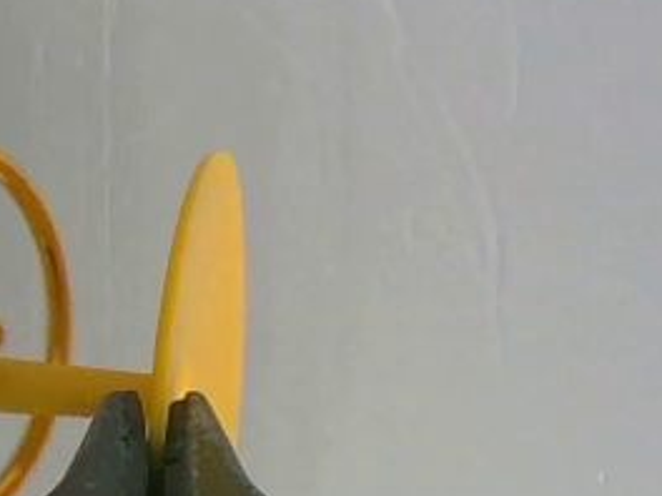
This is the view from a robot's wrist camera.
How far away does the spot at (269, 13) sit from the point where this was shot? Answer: 38.8 cm
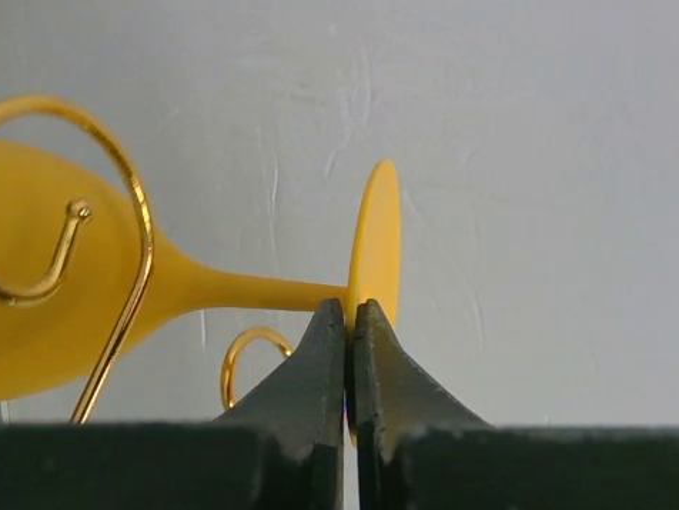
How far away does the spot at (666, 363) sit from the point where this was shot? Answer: 37.4 cm
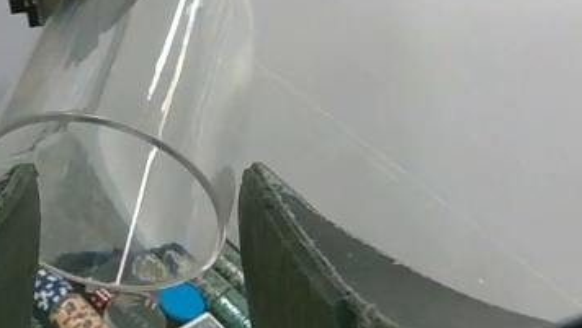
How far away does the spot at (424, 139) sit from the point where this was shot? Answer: 70.8 cm
